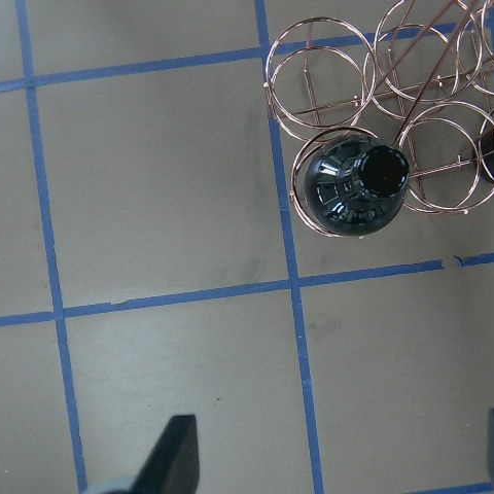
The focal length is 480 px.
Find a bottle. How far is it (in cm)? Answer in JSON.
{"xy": [355, 180], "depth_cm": 24.4}
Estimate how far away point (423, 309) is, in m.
0.495
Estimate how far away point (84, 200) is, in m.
0.489
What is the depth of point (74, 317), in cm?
49.2
